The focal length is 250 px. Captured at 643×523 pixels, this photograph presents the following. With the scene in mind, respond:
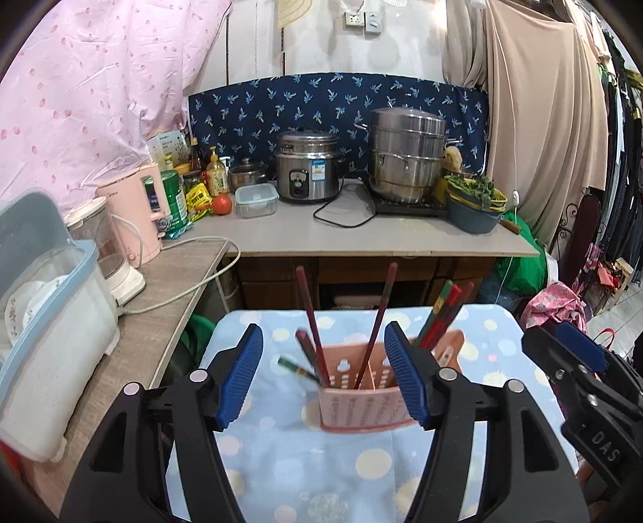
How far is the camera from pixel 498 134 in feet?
2.651

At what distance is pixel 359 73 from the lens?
0.828 metres

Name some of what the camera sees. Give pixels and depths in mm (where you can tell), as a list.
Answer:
- dark red chopstick [378,322]: 256 mm
- pink holder [364,396]: 222 mm
- bench [322,475]

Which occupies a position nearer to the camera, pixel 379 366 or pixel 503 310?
pixel 379 366

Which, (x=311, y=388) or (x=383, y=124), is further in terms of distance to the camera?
(x=383, y=124)

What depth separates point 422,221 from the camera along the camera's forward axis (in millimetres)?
800

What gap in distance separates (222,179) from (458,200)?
0.899 metres

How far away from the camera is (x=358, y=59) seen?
0.874 m

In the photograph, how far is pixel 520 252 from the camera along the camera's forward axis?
2.121 feet

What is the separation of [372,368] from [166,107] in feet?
3.741

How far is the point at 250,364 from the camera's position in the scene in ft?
0.316

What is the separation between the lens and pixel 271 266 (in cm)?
80.6

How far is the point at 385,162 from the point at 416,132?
149 mm

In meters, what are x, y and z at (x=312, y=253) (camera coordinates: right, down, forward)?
(-0.026, -0.019, 0.645)

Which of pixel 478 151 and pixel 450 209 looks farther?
pixel 478 151

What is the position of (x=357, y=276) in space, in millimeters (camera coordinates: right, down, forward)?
(116, 51, 807)

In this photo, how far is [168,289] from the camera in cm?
46.1

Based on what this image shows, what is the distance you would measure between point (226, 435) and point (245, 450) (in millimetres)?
38
